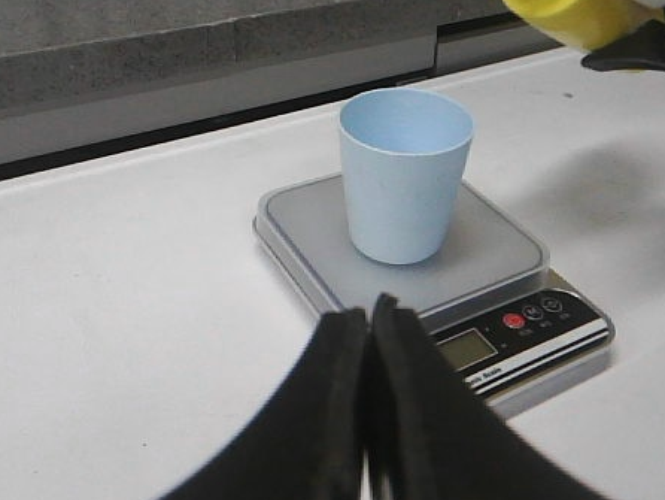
depth of the surface at x=503, y=139: 24.6 inches.
the surface at x=321, y=248 range from camera: 17.4 inches.
straight-line distance the surface at x=503, y=139 to the surface at x=103, y=263: 13.5 inches.
depth at the surface at x=547, y=160: 23.6 inches.
nearer the camera, the surface at x=234, y=294 or the surface at x=364, y=29: The surface at x=234, y=294.
